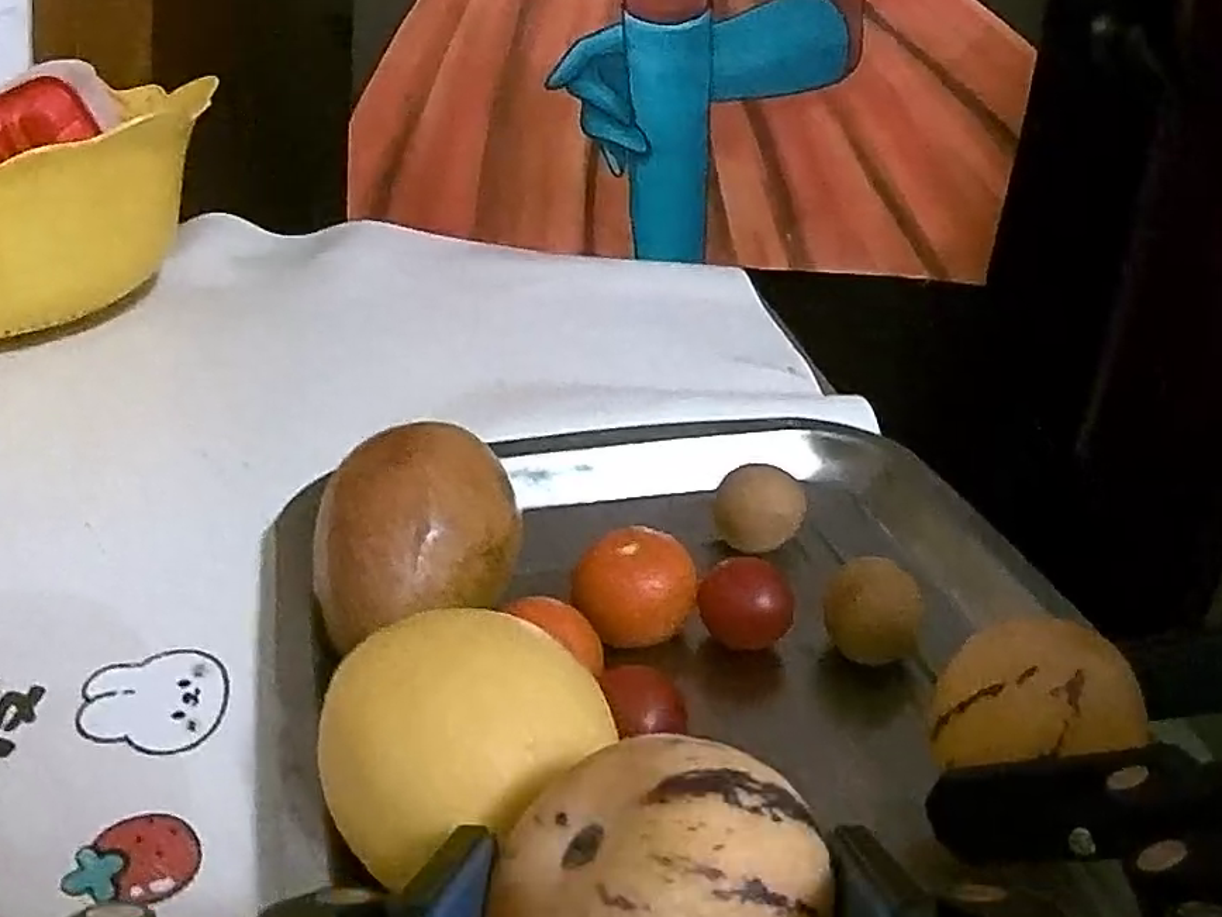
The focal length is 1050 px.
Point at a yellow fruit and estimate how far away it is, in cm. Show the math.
Position in the image: (449, 716)
Endpoints: (331, 815), (555, 639)
Span in pixels = √((555 − 331)² + (815 − 639)²) = 285 px
True span ≈ 5.2 cm
Distance = focal length × true span / span in pixels = 1050 × 5.2 / 285 = 19.2 cm
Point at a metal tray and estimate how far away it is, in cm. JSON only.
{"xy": [841, 728], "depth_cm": 25.1}
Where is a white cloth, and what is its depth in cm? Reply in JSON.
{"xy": [58, 513], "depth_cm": 30.2}
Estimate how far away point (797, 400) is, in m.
0.407
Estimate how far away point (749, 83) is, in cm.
79.4
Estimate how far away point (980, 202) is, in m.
0.899
